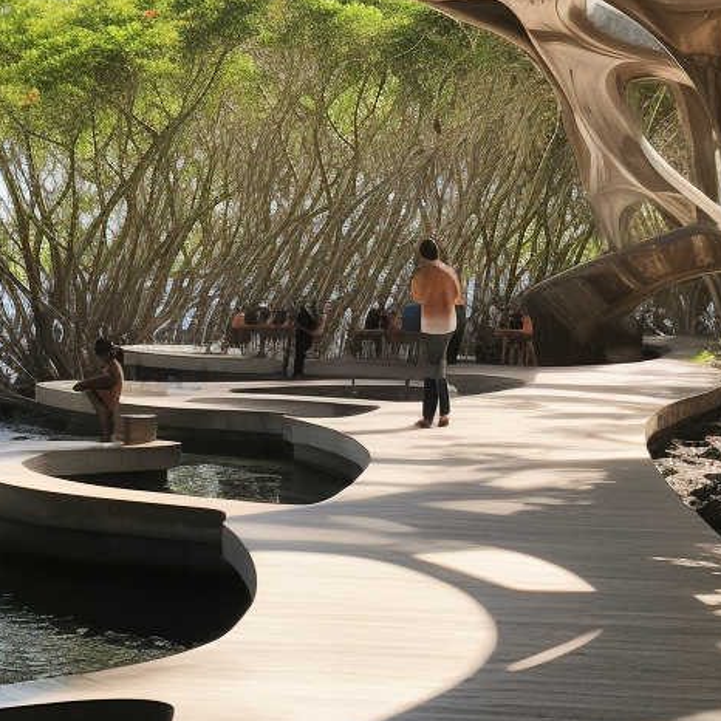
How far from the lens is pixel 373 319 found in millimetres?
18993

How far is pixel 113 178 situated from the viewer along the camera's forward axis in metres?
19.9

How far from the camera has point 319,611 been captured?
16.7ft

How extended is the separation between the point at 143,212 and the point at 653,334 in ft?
31.4

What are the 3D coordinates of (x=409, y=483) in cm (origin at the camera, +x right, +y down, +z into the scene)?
(25, 63, 787)

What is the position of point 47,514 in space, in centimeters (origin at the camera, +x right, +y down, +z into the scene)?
(-175, 85, 840)

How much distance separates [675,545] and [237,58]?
45.1 ft

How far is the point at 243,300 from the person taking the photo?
2022 centimetres

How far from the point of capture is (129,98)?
18.4 m

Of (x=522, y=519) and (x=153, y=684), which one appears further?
(x=522, y=519)

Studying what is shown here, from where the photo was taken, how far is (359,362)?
17.6m

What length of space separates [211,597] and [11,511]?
4.83 ft

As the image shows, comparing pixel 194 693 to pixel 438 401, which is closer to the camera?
pixel 194 693

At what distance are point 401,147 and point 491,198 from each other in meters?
1.63

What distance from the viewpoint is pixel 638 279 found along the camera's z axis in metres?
17.2

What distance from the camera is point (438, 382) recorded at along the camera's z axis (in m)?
10.1

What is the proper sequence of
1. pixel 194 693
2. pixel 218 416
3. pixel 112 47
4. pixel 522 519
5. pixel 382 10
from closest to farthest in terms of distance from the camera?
1. pixel 194 693
2. pixel 522 519
3. pixel 218 416
4. pixel 112 47
5. pixel 382 10

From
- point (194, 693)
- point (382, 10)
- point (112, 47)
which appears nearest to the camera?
point (194, 693)

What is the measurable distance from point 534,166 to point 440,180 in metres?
1.37

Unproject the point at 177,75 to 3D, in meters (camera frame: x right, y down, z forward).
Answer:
(-2.33, -3.62, 18.66)

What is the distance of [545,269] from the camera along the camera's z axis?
22100 millimetres

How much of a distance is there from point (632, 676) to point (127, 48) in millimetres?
13690

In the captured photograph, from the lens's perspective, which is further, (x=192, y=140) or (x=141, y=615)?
(x=192, y=140)
